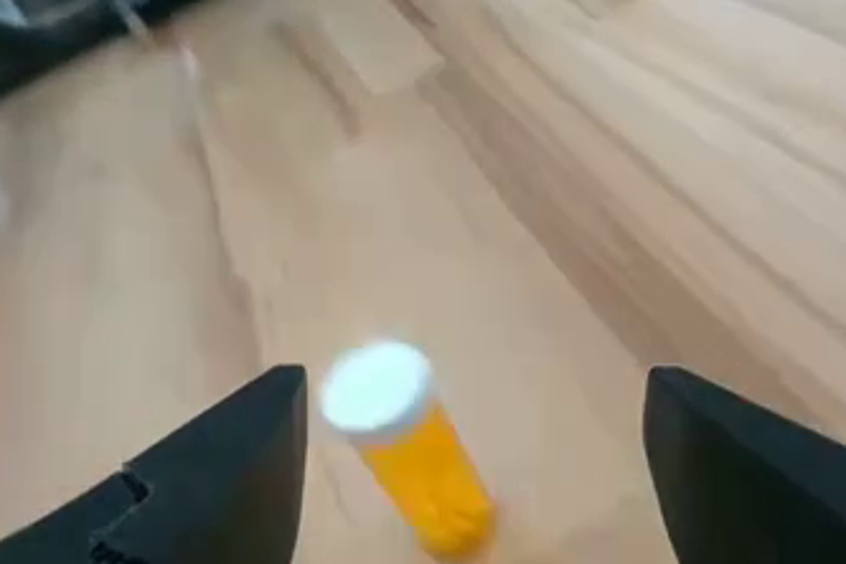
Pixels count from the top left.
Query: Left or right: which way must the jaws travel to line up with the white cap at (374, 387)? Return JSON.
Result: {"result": "left"}
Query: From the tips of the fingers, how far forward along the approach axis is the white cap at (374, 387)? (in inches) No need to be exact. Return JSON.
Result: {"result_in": 3}
